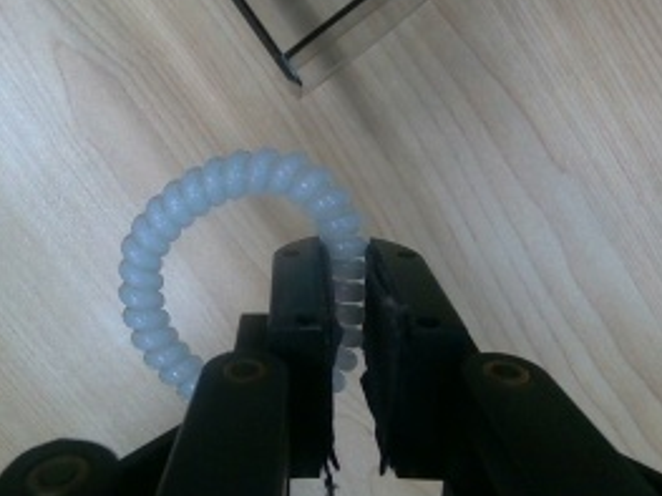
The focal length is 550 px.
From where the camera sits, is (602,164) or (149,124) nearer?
(149,124)

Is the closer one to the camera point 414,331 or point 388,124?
point 414,331

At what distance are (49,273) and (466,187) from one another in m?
0.16

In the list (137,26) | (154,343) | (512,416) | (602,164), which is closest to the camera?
(512,416)

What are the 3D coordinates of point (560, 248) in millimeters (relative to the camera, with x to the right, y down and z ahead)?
(90, 0, 224)

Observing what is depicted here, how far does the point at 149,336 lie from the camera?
3.98 inches

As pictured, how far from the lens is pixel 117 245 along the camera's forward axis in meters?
0.20

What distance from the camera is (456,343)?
7.6 cm

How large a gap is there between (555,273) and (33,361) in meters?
0.21

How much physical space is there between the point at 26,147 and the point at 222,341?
0.336 ft

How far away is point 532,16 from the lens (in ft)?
0.69

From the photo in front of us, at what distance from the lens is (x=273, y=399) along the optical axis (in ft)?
0.22

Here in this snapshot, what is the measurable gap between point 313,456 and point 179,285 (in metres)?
0.14

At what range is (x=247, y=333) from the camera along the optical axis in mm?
85

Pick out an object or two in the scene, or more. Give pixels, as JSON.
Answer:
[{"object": "pale blue spiral hair tie", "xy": [177, 217]}]

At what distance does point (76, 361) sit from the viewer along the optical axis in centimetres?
20.3

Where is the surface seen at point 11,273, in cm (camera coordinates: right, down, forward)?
(-12.0, 0.9, 19.6)

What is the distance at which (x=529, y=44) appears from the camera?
0.21 metres
